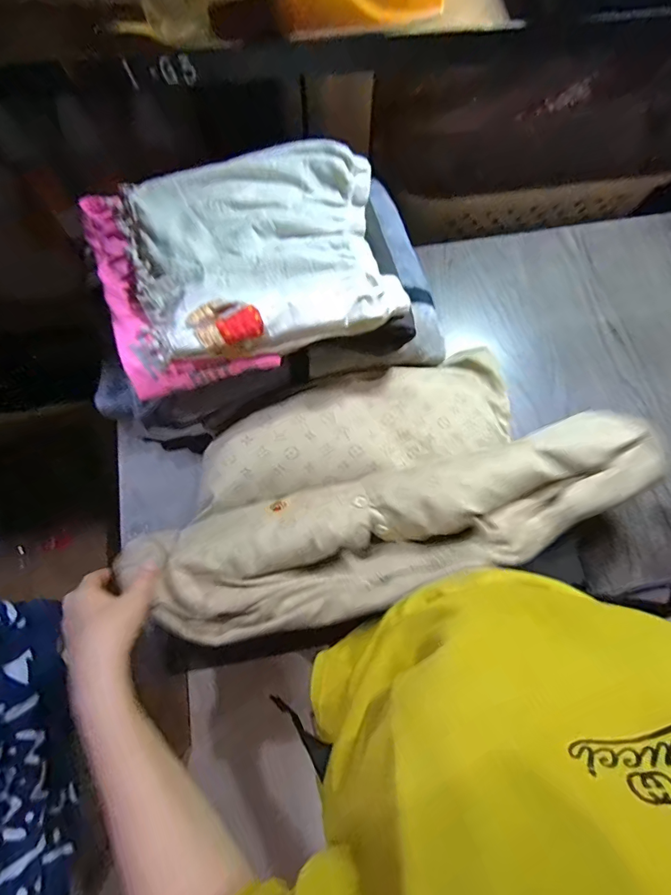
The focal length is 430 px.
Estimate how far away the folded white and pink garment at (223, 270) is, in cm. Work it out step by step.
Opposite edges: (92, 252), (372, 177)
Real size: about 34.5 cm
Size in the image = sqrt((372 - 92)^2 + (252 - 177)^2) = 290 px
Distance from the camera = focal length * real size / size in the image = 430 * 34.5 / 290 = 51.2 cm
